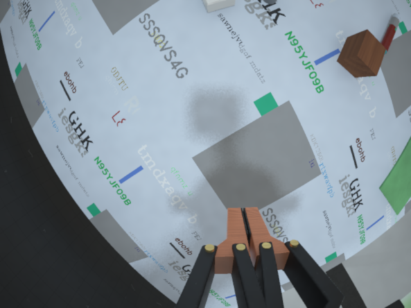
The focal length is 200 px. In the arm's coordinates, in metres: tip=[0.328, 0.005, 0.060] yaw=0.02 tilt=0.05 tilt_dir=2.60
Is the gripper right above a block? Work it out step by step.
Block: pixel (361, 54)
Spot straight below the gripper: (235, 178)
Offset right in the picture ≈ 0.109 m
Offset up in the picture ≈ 0.126 m
Picture right, in the arm's axes = (cos(yaw), sin(yaw)) = (cos(0.02), sin(0.02)) = (1.000, 0.020)
Picture up, in the arm's axes = (-sin(yaw), cos(yaw)) = (-0.020, 1.000)
Move = offset right × picture right + offset up × picture up = 0.109 × (1.000, 0.020) + 0.126 × (-0.020, 1.000) = (0.106, 0.128) m
Goal = tip + move = (0.328, 0.005) + (0.106, 0.128) = (0.434, 0.133) m
Length of the move = √(0.106² + 0.128²) = 0.166 m
Lined up (within 0.02 m)? 0.166 ≥ 0.02, so no
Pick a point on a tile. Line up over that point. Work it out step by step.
Tile: pixel (399, 181)
Spot straight below the gripper: (235, 178)
Offset right in the picture ≈ 0.239 m
Offset up in the picture ≈ -0.011 m
Picture right, in the arm's axes = (cos(yaw), sin(yaw)) = (cos(0.02), sin(0.02)) = (1.000, 0.020)
Picture up, in the arm's axes = (-sin(yaw), cos(yaw)) = (-0.020, 1.000)
Move = offset right × picture right + offset up × picture up = 0.239 × (1.000, 0.020) + (-0.011) × (-0.020, 1.000) = (0.239, -0.006) m
Goal = tip + move = (0.328, 0.005) + (0.239, -0.006) = (0.567, -0.001) m
Length of the move = √(0.239² + (-0.006)²) = 0.239 m
Lined up before moving (within 0.02 m)? 0.239 ≥ 0.02, so no
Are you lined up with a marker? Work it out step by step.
Marker: pixel (388, 33)
Spot straight below the gripper: (235, 178)
Offset right in the picture ≈ 0.183 m
Offset up in the picture ≈ 0.173 m
Picture right, in the arm's axes = (cos(yaw), sin(yaw)) = (cos(0.02), sin(0.02)) = (1.000, 0.020)
Picture up, in the arm's axes = (-sin(yaw), cos(yaw)) = (-0.020, 1.000)
Move = offset right × picture right + offset up × picture up = 0.183 × (1.000, 0.020) + 0.173 × (-0.020, 1.000) = (0.180, 0.177) m
Goal = tip + move = (0.328, 0.005) + (0.180, 0.177) = (0.508, 0.182) m
Length of the move = √(0.180² + 0.177²) = 0.252 m
Lined up (within 0.02 m)? 0.252 ≥ 0.02, so no
